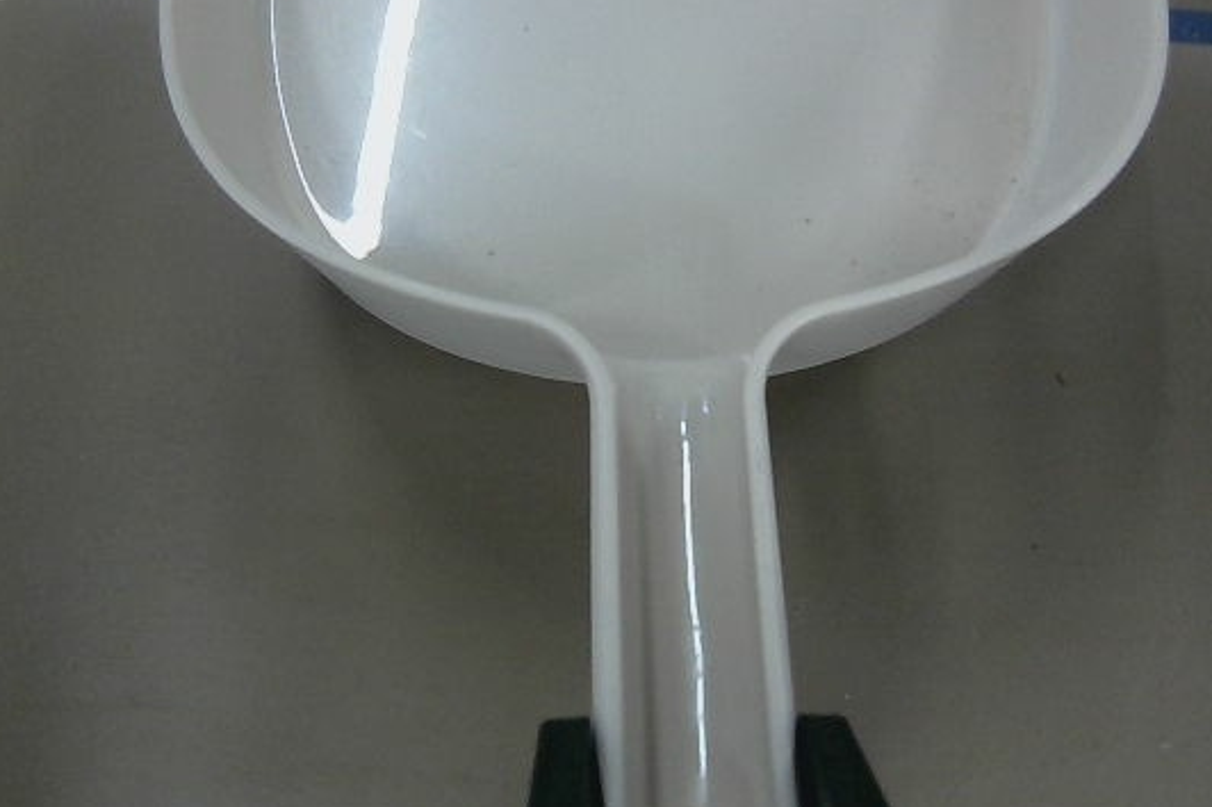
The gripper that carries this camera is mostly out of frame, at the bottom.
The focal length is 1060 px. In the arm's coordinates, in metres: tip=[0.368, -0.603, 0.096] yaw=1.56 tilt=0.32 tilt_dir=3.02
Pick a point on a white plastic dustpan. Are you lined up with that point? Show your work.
White plastic dustpan: at (661, 133)
Going straight down, the gripper lands at: (691, 782)
Offset right in the picture ≈ 0.005 m, ignoring height (the point only appears left of the landing spot because of the viewpoint)
Offset up in the picture ≈ 0.144 m
Picture right, in the arm's axes = (cos(yaw), sin(yaw)) = (cos(1.56), sin(1.56)) = (0.011, 1.000)
Picture up, in the arm's axes = (-sin(yaw), cos(yaw)) = (-1.000, 0.011)
Move = offset right × picture right + offset up × picture up = 0.005 × (0.011, 1.000) + 0.144 × (-1.000, 0.011) = (-0.144, 0.007) m
Target = tip + move = (0.368, -0.603) + (-0.144, 0.007) = (0.224, -0.596) m
Distance to move = √((-0.144)² + 0.007²) = 0.144 m
Lined up (within 0.02 m)? 0.144 ≥ 0.02, so no
